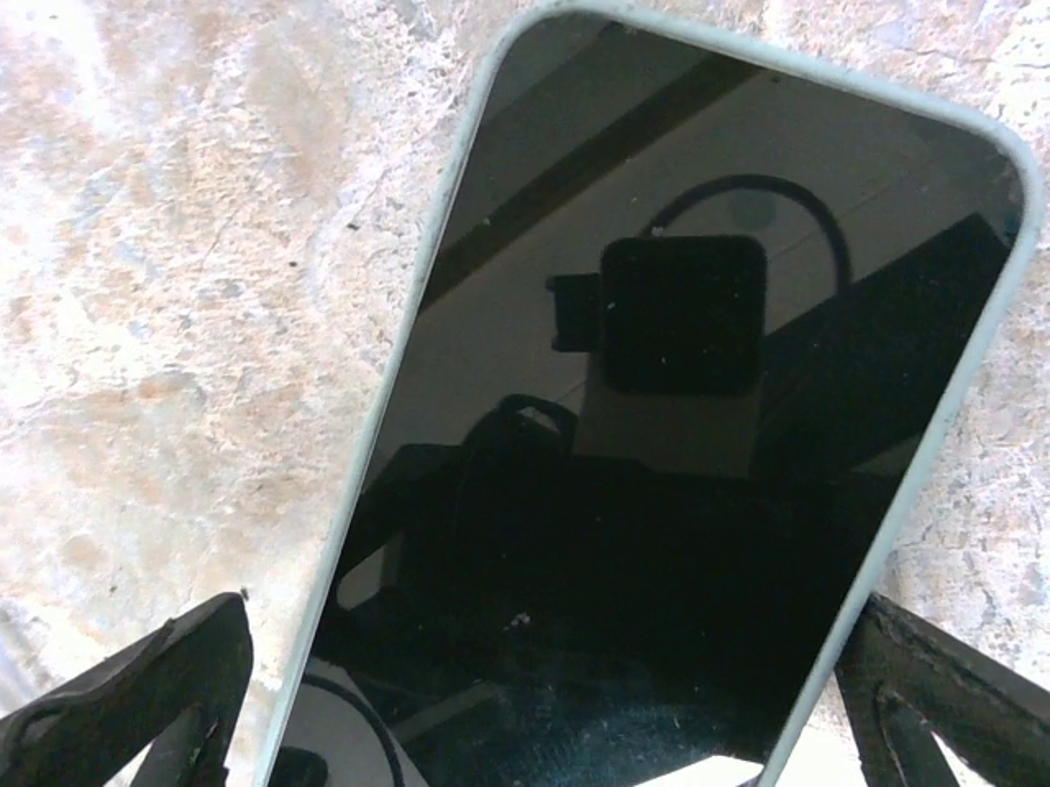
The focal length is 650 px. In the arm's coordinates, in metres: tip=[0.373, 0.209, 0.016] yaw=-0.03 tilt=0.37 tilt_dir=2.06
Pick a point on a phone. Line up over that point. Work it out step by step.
Phone: pixel (724, 271)
Going straight down, the gripper lands at: (547, 623)
Gap right in the image ≈ 0.024 m
Gap up in the image ≈ 0.052 m
Image right, in the arm's axes = (cos(yaw), sin(yaw)) = (cos(-0.03), sin(-0.03)) = (1.000, -0.030)
Image up, in the arm's axes = (-sin(yaw), cos(yaw)) = (0.030, 1.000)
Move = gap right × image right + gap up × image up = 0.024 × (1.000, -0.030) + 0.052 × (0.030, 1.000) = (0.026, 0.051) m
Goal = tip + move = (0.373, 0.209) + (0.026, 0.051) = (0.399, 0.260) m
Distance to move = √(0.026² + 0.051²) = 0.057 m
Lined up already (within 0.02 m)? 0.057 ≥ 0.02, so no
